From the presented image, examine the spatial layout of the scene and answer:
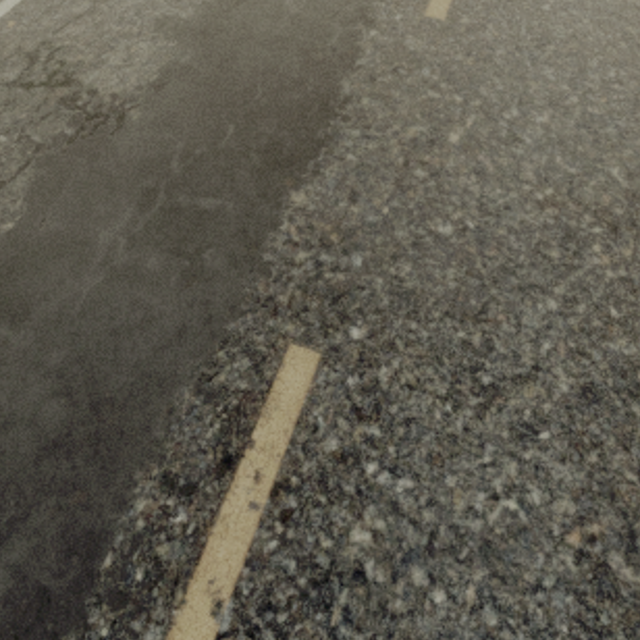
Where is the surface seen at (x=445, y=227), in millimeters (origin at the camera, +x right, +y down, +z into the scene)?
(765, -593, 4145)

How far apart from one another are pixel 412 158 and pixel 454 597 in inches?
105

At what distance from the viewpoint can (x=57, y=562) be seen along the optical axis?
290 cm

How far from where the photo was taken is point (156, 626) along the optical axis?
2.81 metres

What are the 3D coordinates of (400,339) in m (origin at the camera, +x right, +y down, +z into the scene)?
(0.42, 0.08, 3.66)

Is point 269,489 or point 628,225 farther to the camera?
point 628,225

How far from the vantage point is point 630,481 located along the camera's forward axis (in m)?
3.37

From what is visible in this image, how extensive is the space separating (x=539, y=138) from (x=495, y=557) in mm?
2907

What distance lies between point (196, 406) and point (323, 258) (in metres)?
1.16

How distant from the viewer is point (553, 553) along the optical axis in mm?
3145

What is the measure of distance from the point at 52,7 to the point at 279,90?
2365 millimetres

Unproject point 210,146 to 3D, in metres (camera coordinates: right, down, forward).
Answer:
(-0.75, -1.20, 4.40)

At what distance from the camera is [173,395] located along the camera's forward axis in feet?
11.0

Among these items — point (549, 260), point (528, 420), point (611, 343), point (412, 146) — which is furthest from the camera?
point (412, 146)

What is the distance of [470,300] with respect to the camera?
386cm

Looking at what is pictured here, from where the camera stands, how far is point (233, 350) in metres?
3.53

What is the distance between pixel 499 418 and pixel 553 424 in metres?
0.26

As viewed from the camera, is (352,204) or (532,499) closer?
(532,499)

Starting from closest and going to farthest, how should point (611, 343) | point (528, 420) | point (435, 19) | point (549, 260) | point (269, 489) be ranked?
1. point (269, 489)
2. point (528, 420)
3. point (611, 343)
4. point (549, 260)
5. point (435, 19)

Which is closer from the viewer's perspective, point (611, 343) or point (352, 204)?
point (611, 343)

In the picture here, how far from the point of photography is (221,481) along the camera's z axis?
315 cm

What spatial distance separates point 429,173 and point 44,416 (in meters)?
2.78

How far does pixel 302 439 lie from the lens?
3.30 metres
